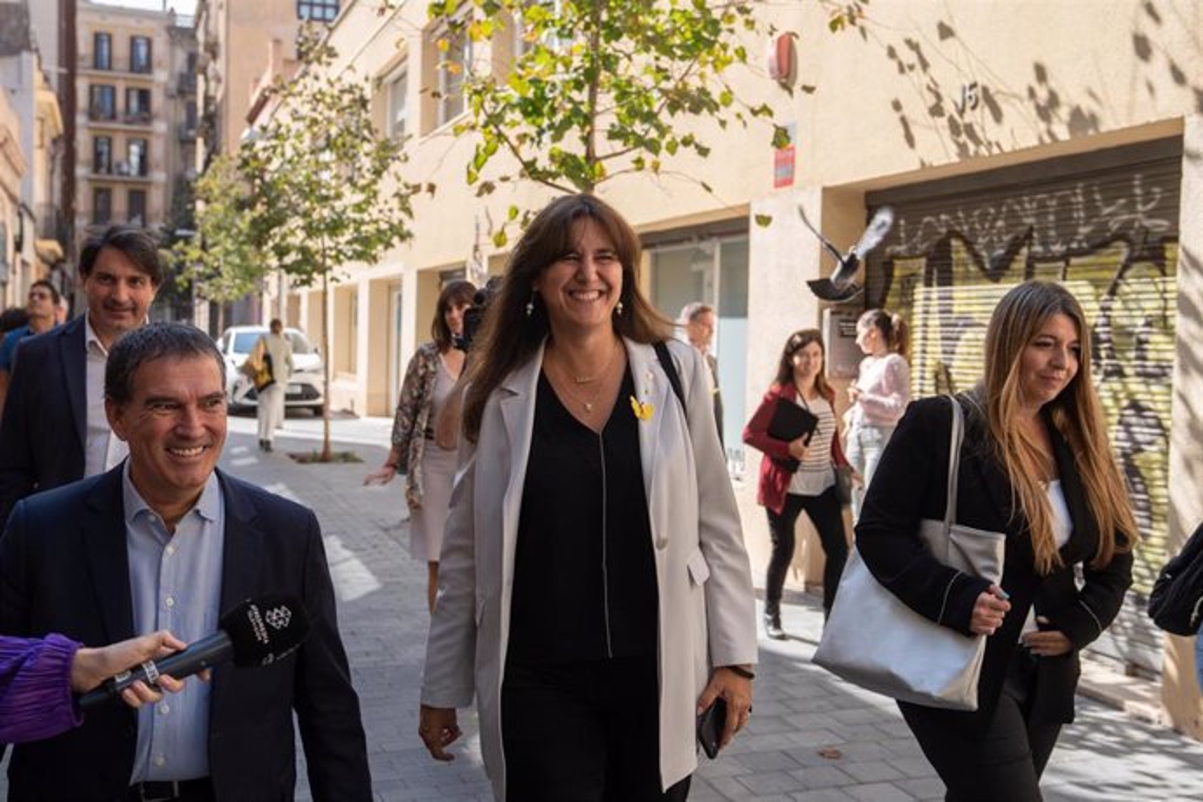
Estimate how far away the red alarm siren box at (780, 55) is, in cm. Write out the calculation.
Opposite edges: (782, 32), (782, 86)
Actual span: about 39.2 cm
Span in pixels = 86 - 32 = 54 px
Focal length: about 1320 px
Depth = focal length * actual span / span in pixels = 1320 * 39.2 / 54 = 958.2 cm
